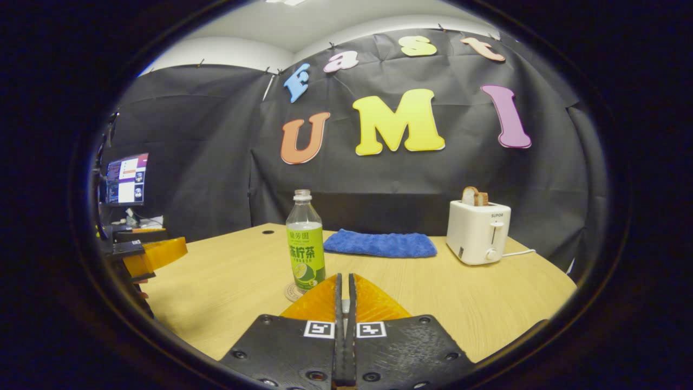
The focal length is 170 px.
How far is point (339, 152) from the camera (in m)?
0.71
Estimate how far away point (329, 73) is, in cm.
75.1
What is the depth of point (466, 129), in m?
0.45
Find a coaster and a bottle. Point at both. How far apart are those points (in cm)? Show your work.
Coaster: at (291, 293), depth ≈ 25.9 cm
Bottle: at (305, 248), depth ≈ 24.2 cm
Gap in the image plane ≈ 11.8 cm
Depth gap = 25.9 − 24.2 = 1.7 cm
Total distance = √(gap in the image plane² + depth gap²) = √(11.8² + 1.7²) = 11.9 cm
